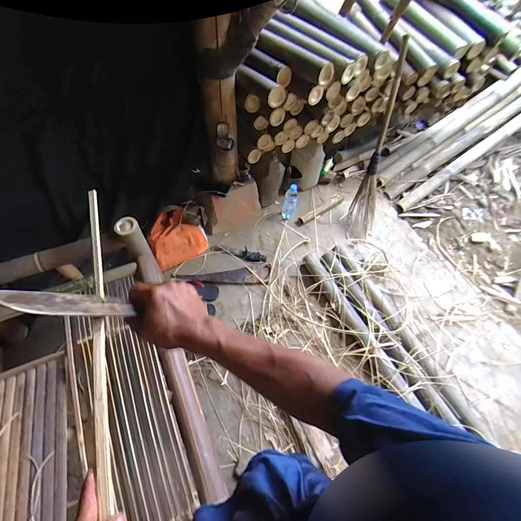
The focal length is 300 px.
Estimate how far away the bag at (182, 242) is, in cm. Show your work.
Edge pixels: (163, 210), (187, 261)
Real size ~ 27.7 cm
Apparent size = sqrt((187 - 163)**2 + (261 - 210)**2) = 56 px
Depth = focal length * real size / apparent size = 300 * 27.7 / 56 = 148.4 cm
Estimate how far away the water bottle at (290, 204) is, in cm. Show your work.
Edge pixels: (294, 182), (286, 220)
Real size ~ 20.1 cm
Apparent size = sqrt((294 - 286)**2 + (220 - 182)**2) = 39 px
Depth = focal length * real size / apparent size = 300 * 20.1 / 39 = 154.6 cm
